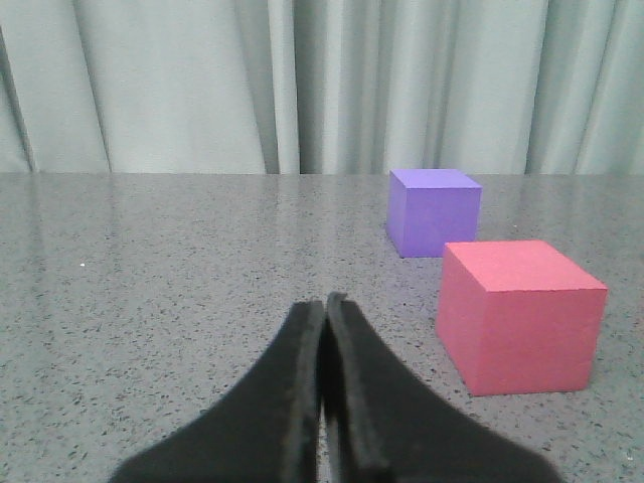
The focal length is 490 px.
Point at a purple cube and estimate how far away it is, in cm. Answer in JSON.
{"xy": [435, 203], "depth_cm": 39.1}
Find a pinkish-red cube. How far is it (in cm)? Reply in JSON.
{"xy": [521, 309], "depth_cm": 23.3}
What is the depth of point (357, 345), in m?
0.094
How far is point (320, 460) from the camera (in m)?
0.227
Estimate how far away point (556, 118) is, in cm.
65.5
